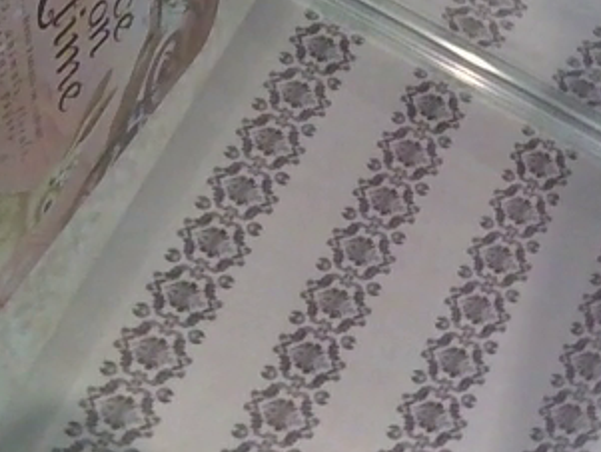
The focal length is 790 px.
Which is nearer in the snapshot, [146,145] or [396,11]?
[146,145]

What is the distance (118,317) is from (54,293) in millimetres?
126

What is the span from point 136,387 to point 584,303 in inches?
18.03

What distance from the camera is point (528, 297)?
801 millimetres

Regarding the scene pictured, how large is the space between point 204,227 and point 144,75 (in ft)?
1.670

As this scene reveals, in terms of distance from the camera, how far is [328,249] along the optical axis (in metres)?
0.797

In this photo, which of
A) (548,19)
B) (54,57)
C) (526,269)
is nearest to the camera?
(54,57)

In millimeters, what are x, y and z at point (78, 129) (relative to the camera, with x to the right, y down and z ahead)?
(-66, -29, 253)

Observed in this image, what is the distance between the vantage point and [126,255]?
77.2cm

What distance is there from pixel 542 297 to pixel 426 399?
0.166 metres

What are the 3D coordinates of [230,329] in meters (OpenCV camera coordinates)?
(-0.064, 0.098, 0.766)

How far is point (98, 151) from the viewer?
0.280 metres

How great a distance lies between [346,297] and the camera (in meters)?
0.785

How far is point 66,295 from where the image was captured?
66.8cm

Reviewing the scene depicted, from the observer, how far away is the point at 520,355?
78.4cm

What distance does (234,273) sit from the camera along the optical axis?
781 mm

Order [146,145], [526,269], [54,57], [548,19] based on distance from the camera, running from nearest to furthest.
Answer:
1. [54,57]
2. [146,145]
3. [548,19]
4. [526,269]

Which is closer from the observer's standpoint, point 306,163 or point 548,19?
point 548,19

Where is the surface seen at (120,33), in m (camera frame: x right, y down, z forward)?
(-0.053, -0.058, 0.248)

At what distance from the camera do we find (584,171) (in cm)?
84.4

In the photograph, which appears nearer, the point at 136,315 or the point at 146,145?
the point at 146,145

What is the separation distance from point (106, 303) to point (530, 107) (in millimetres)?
481

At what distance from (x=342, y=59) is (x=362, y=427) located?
0.385 m
